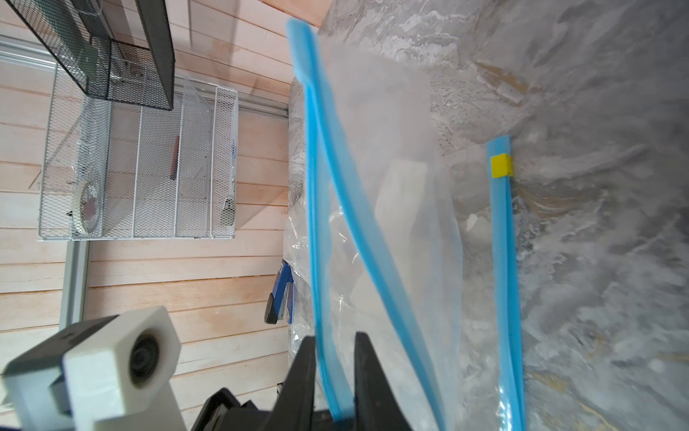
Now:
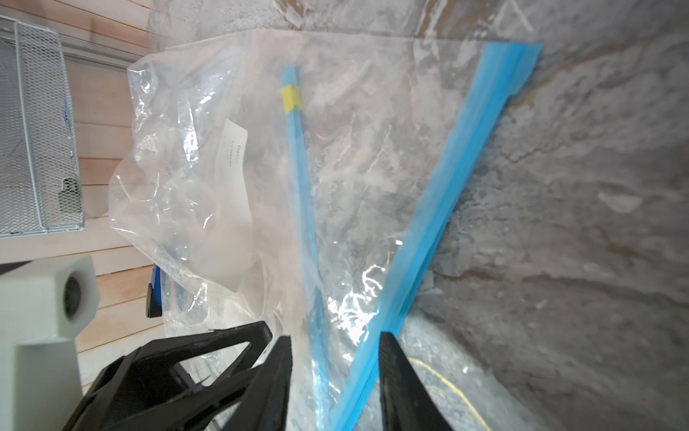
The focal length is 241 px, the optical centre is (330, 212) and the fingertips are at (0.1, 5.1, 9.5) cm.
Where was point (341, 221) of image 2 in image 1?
[567, 295]
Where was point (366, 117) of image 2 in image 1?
[630, 200]
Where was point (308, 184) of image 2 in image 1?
[514, 248]
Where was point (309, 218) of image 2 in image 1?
[512, 282]
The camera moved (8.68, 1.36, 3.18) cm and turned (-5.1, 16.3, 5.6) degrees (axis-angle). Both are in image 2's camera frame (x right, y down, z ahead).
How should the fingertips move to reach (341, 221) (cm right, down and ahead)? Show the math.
In image 1: (567, 295)
Lens distortion: small
With the camera's turn undone = (567, 295) rotated by (5.1, -16.3, -5.6) degrees = (461, 243)
Parallax in x = 461 - 341 = 120 px
Pixels from centre = 461 - 330 = 131 px
Depth = (focal length · move right - pixels from centre · move ahead) / parallax = (241 · 8.68 - 131 · 3.18) / 120 = (2091.88 - 416.58) / 120 = 1675.3 / 120 = 14.0 cm
Right of the camera = (x - centre x) · depth / focal length = (341 - 330) · 14.0 / 241 = 0.6 cm
Down from the camera = (y - centre y) · depth / focal length = (221 - 212) · 14.0 / 241 = 0.5 cm
Offset = (right, down, depth) - fingertips = (0.6, 0.5, 14.0) - (0.1, 5.1, 9.5) = (0.5, -4.6, 4.5) cm
Between the fingers? no
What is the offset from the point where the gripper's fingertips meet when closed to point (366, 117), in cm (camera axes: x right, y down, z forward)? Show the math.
In image 1: (630, 200)
Lens distortion: small
With the camera's turn undone = (630, 200) rotated by (5.1, -16.3, -5.6) degrees = (498, 164)
Parallax in x = 498 - 366 = 132 px
Pixels from centre = 498 - 330 = 168 px
Depth = (focal length · move right - pixels from centre · move ahead) / parallax = (241 · 8.68 - 168 · 3.18) / 132 = (2091.88 - 534.24) / 132 = 1557.64 / 132 = 11.8 cm
Right of the camera ≈ 1.8 cm
Down from the camera ≈ -4.3 cm
Offset = (right, down, depth) - fingertips = (1.8, -4.3, 11.8) - (0.1, 5.1, 9.5) = (1.7, -9.4, 2.3) cm
Between the fingers? no
